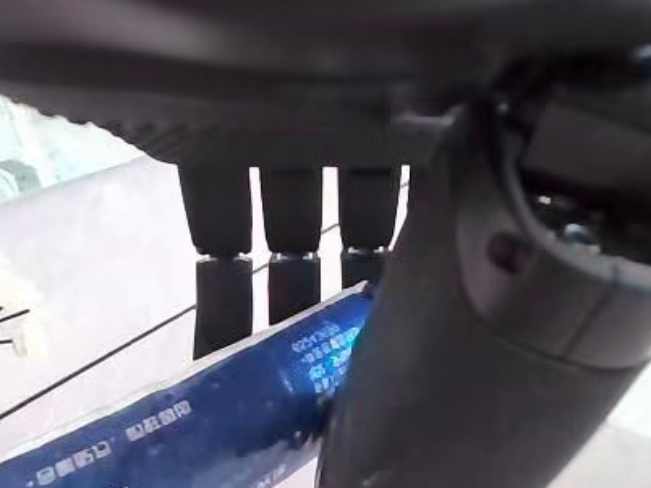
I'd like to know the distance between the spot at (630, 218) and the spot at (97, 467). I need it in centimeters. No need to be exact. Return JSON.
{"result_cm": 9}
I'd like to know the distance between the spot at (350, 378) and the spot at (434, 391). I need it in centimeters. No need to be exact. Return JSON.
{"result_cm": 2}
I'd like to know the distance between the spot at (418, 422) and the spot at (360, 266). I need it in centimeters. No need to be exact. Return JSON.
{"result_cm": 9}
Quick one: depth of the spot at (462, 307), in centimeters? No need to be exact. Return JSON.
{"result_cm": 5}
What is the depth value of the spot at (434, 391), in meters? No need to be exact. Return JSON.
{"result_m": 0.06}
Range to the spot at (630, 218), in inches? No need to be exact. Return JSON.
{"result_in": 2}
